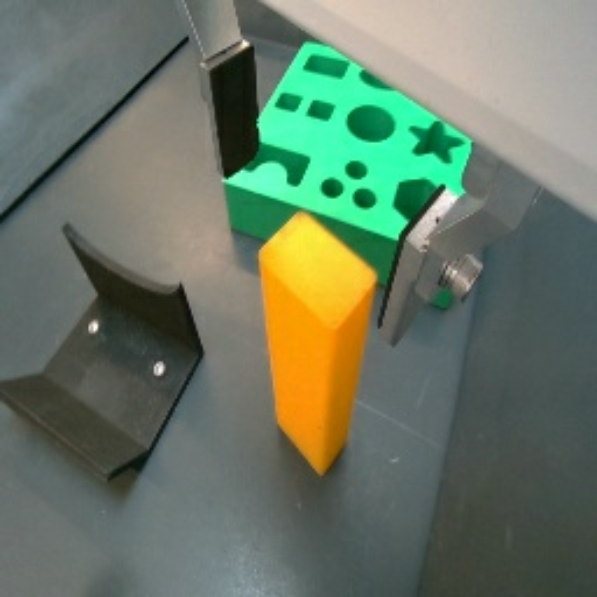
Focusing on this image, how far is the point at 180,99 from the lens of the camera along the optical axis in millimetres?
518

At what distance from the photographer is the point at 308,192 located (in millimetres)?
344

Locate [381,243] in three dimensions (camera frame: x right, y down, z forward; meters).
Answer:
(0.079, -0.036, 0.323)

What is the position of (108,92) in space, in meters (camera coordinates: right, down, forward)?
(-0.255, -0.216, 0.502)

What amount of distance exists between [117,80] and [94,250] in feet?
0.992

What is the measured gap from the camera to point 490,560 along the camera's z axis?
210 millimetres

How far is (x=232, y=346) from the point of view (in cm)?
32.9

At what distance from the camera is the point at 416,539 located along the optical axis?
252 millimetres

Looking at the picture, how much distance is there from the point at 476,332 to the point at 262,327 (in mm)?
188

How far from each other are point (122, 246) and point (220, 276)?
11.6cm

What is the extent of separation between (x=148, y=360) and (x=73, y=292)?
113mm

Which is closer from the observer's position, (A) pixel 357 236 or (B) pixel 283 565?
(B) pixel 283 565

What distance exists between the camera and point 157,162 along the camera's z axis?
45.3 cm

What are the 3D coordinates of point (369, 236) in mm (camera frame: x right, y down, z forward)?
(69, -41, 323)

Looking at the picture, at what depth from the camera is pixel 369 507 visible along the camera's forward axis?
10.35 inches

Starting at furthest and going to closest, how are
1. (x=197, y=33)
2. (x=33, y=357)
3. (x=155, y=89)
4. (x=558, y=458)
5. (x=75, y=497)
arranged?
(x=155, y=89), (x=33, y=357), (x=75, y=497), (x=558, y=458), (x=197, y=33)

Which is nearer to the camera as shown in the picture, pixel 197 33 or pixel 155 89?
pixel 197 33

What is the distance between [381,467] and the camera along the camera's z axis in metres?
0.275

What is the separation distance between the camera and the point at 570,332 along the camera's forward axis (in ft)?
0.814

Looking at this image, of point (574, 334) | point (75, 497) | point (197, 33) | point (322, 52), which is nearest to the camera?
point (197, 33)

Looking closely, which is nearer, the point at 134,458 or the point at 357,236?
the point at 134,458

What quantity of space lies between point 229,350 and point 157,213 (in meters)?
0.168

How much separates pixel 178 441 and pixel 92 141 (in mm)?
353
